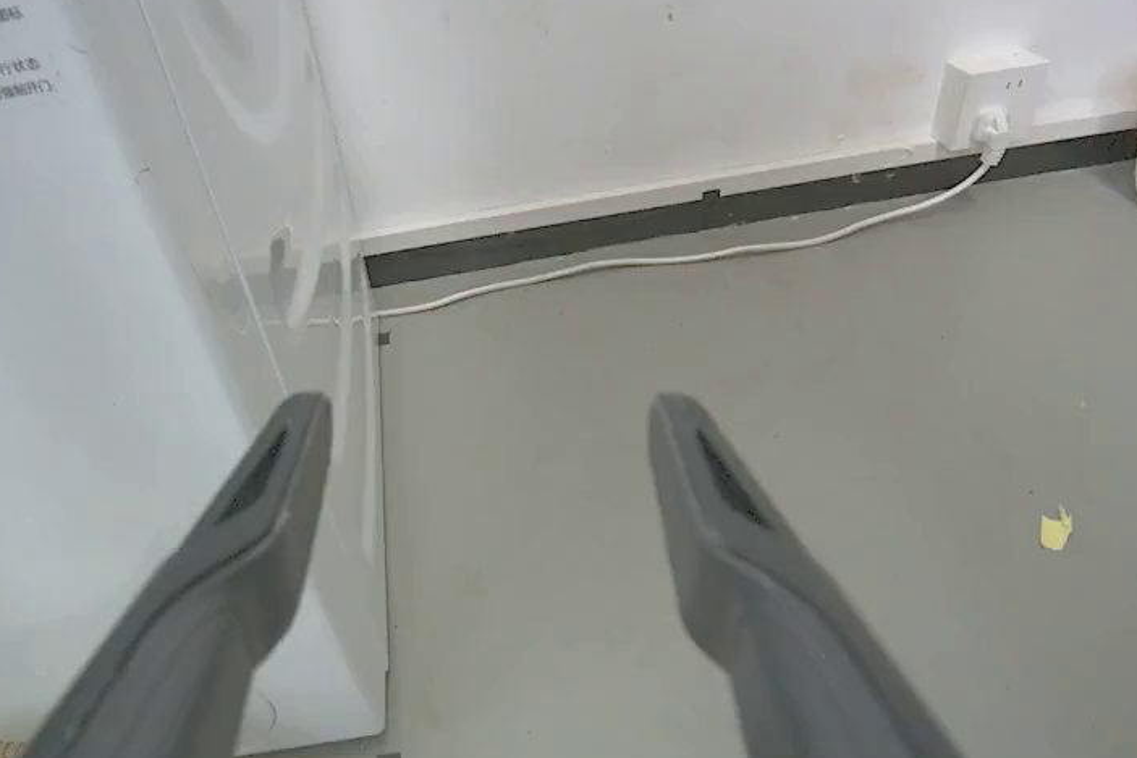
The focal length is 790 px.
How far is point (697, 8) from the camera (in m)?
0.752
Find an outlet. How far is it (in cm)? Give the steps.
Position in the image: (989, 78)
Edge pixels: (939, 91), (1035, 108)
Size in the image = sqrt((1035 - 939)**2 + (108 - 91)**2) = 97 px
Real size ~ 10.6 cm
Distance from the camera = focal length * real size / size in the image = 790 * 10.6 / 97 = 86.3 cm
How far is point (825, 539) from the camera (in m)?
0.599
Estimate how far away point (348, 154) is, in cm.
82.1
